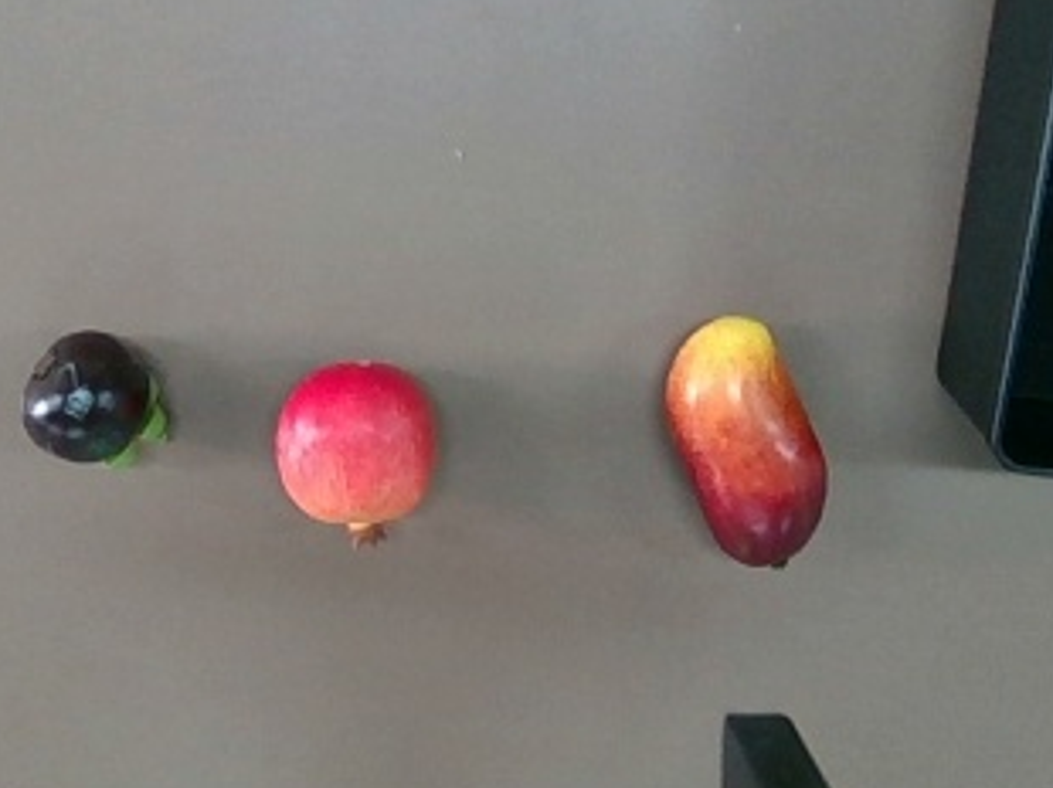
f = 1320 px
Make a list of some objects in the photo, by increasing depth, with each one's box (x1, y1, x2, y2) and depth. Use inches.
- red apple: [275, 360, 438, 547]; 23.6 in
- red apple: [666, 316, 829, 567]; 23.8 in

